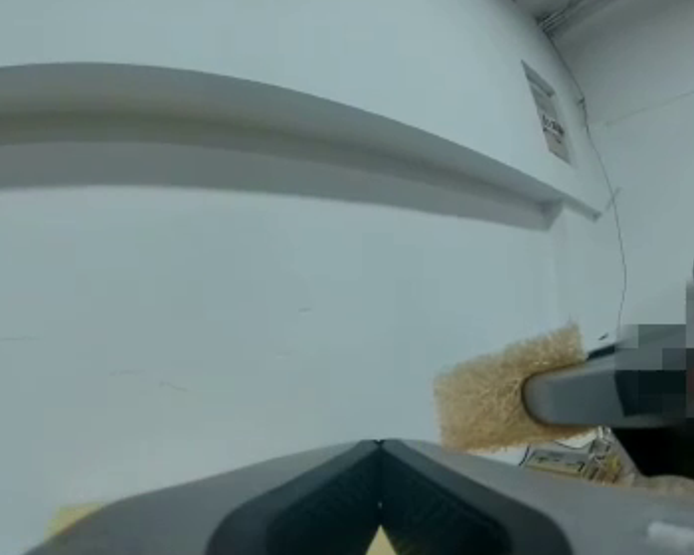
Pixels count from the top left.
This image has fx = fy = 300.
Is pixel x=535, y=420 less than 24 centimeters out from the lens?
Yes

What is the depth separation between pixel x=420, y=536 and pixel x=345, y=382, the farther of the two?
60.6 centimeters

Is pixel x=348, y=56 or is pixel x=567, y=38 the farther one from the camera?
Pixel x=567, y=38

